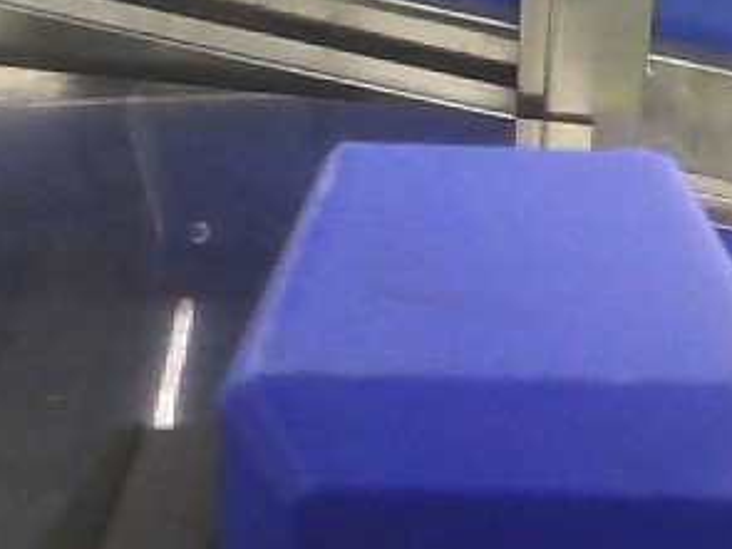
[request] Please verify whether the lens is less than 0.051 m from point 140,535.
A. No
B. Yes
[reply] A
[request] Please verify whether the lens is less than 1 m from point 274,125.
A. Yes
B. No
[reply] A
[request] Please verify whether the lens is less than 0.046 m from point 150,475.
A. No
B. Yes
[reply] A
